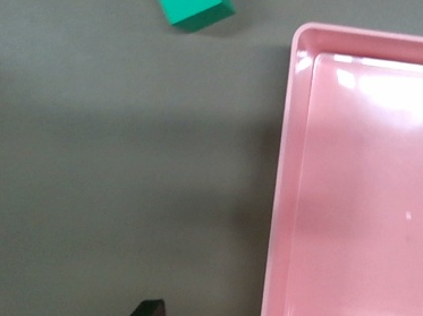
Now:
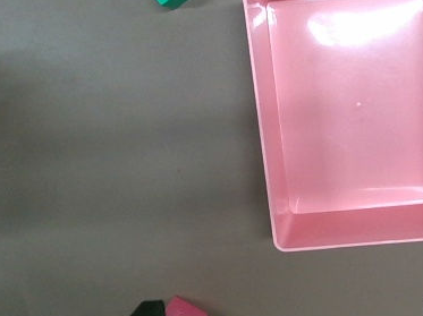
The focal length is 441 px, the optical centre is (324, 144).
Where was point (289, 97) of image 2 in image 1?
[316, 186]
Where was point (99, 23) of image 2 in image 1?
[82, 28]
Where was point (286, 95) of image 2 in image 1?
[312, 182]
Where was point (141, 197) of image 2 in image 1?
[77, 273]
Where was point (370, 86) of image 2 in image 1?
out of view
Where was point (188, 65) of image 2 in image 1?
[189, 111]
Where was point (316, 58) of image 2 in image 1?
[366, 142]
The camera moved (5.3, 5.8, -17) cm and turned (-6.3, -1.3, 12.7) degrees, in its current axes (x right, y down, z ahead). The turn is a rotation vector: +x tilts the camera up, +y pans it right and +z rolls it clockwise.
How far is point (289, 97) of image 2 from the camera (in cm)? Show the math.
Match in image 1: (316, 186)
Lens distortion: small
With the camera's turn undone = (316, 186) rotated by (6.3, 1.3, -12.7) degrees = (330, 137)
Disparity in x = 330 - 289 = 41 px
Pixels from centre = 330 - 324 = 6 px
Depth = (focal length * move right - pixels from centre * move ahead) / disparity = (441 * 5.3 - 6 * (-17)) / 41 = (2337.3 - (-102)) / 41 = 2439.3 / 41 = 59.5 cm
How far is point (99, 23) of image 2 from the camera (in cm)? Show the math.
Match in image 1: (82, 28)
Lens distortion: small
With the camera's turn undone = (82, 28) rotated by (6.3, 1.3, -12.7) degrees = (63, 34)
Disparity in x = 63 - 99 = -36 px
Pixels from centre = 63 - 324 = -261 px
Depth = (focal length * move right - pixels from centre * move ahead) / disparity = (441 * 5.3 - (-261) * (-17)) / (-36) = (2337.3 - 4437) / (-36) = -2099.7 / (-36) = 58.3 cm
